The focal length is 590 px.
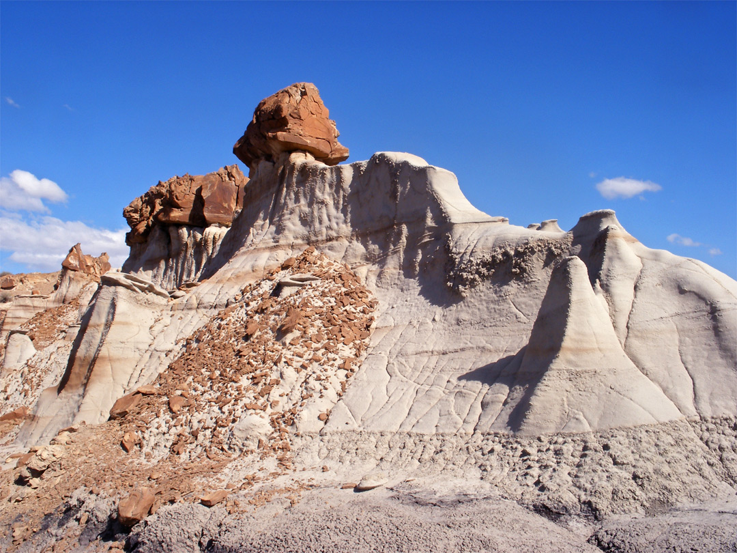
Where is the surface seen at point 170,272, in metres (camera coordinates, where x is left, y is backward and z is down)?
(6.96, -20.91, -0.16)

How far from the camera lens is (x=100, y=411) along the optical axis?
1015cm

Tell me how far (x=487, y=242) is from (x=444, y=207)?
1.32m

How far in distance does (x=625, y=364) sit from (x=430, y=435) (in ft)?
7.68

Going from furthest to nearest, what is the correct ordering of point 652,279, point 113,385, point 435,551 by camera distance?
point 113,385
point 652,279
point 435,551

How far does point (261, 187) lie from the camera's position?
14.4 m

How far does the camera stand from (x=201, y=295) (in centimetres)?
1210

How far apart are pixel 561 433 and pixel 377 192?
267 inches

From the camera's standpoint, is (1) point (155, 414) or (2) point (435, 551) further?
(1) point (155, 414)

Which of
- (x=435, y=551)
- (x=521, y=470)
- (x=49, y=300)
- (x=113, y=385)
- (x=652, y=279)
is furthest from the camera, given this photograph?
(x=49, y=300)

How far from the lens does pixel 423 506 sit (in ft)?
18.0

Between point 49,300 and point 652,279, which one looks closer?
point 652,279

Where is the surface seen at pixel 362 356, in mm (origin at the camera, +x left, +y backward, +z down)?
(93, -9469, 1268)

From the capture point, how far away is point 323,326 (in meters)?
9.82

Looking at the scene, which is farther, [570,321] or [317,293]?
[317,293]

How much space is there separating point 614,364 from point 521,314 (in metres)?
2.03

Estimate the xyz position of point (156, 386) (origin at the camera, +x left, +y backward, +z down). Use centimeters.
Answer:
(350, -980, 182)

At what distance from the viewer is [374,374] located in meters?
8.84

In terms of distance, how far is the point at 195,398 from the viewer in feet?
29.8

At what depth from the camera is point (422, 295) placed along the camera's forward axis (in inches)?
397

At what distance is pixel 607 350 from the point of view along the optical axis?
6.62m

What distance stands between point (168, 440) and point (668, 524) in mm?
6479

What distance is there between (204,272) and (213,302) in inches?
229
